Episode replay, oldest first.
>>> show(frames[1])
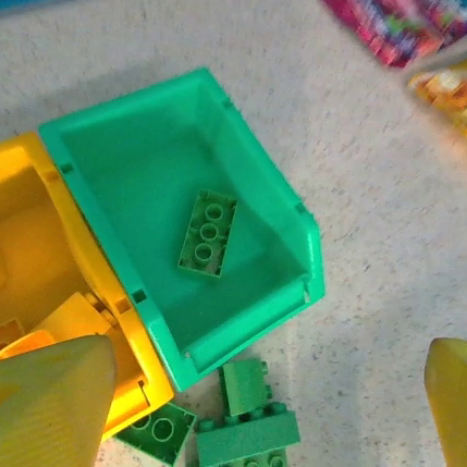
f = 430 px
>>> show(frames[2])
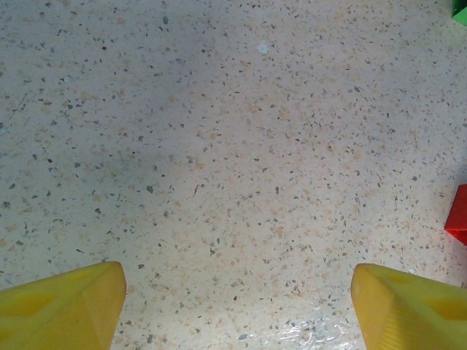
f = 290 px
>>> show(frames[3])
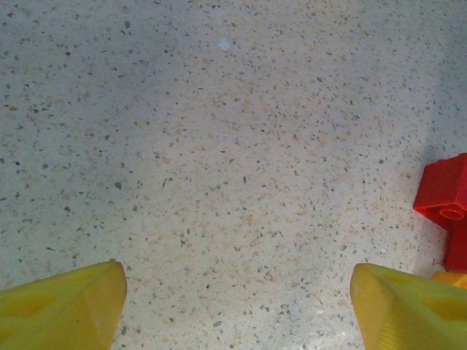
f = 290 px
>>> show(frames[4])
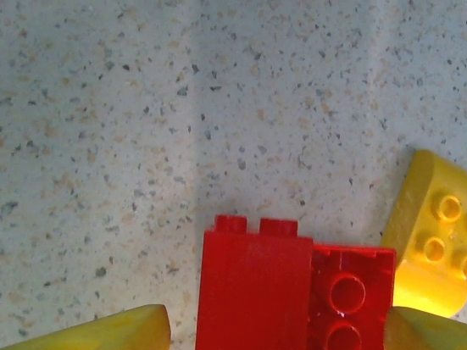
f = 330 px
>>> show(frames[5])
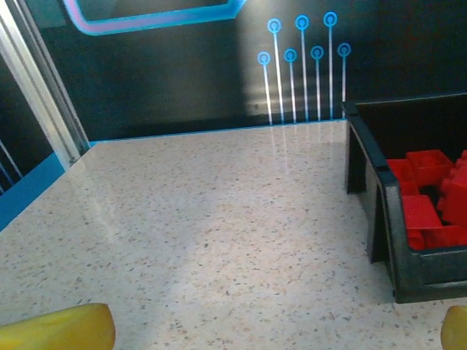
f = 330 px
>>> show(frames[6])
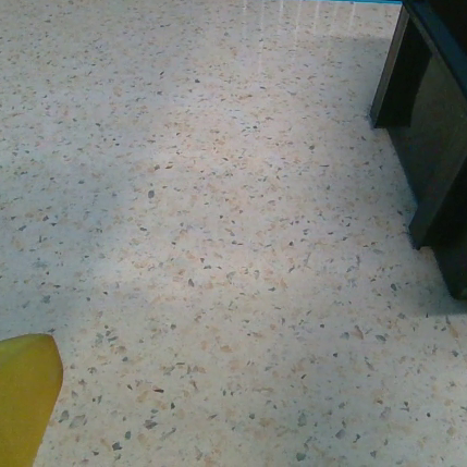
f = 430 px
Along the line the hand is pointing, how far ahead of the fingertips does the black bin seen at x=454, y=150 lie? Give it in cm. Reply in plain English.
9 cm more.

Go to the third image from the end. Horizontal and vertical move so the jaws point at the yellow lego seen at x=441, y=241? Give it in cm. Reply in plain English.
Adjust 6 cm to the right and 1 cm up.

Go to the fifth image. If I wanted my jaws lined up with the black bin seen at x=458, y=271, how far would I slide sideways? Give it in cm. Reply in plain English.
10 cm to the right to line up with the black bin seen at x=458, y=271.

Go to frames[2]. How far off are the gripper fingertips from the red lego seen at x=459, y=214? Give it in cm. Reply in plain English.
Estimated at 18 cm.

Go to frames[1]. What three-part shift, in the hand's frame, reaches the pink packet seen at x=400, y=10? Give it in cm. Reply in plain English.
Travel 13 cm to the right, 5 cm up and 42 cm forward.

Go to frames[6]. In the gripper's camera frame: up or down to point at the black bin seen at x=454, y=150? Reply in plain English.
Move up in the image.

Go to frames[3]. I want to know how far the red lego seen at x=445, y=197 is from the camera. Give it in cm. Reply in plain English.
18 cm, roughly.

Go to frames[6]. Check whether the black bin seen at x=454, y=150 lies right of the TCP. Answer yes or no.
Yes

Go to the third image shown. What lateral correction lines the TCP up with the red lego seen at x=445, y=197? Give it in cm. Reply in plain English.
About 13 cm to the right, I think.

